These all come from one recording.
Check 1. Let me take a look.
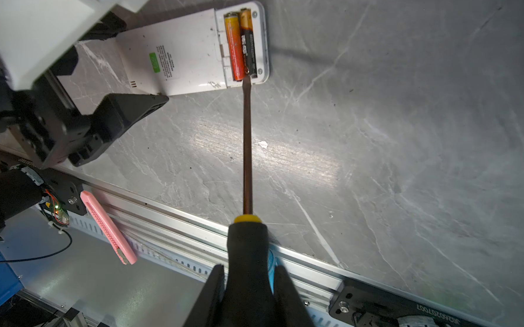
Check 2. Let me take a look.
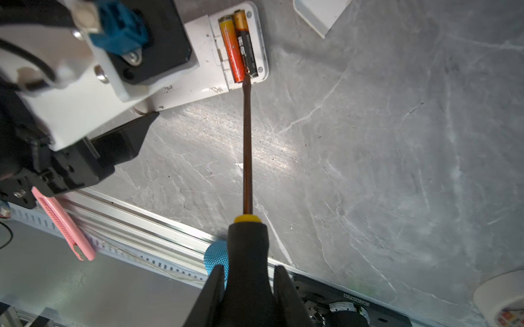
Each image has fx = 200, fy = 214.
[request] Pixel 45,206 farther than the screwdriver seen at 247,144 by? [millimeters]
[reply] 150 millimeters
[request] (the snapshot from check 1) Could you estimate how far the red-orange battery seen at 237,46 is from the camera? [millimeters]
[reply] 156 millimeters
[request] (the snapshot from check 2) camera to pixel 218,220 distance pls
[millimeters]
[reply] 270 millimeters
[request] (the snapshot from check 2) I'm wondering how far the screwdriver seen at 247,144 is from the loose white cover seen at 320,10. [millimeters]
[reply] 120 millimeters
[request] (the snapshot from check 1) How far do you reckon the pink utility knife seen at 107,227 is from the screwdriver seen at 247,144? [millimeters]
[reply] 322 millimeters
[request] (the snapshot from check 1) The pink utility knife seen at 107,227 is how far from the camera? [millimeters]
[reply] 304 millimeters
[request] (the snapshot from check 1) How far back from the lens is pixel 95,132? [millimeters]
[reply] 124 millimeters
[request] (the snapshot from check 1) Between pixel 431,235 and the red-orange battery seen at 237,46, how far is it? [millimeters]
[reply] 244 millimeters
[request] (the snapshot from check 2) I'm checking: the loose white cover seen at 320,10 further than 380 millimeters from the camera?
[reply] No
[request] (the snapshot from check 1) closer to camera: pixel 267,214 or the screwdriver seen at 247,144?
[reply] The screwdriver seen at 247,144
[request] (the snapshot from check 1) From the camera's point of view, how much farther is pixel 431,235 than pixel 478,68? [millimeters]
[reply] 59 millimeters
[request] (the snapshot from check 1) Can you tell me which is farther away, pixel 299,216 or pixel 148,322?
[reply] Pixel 148,322
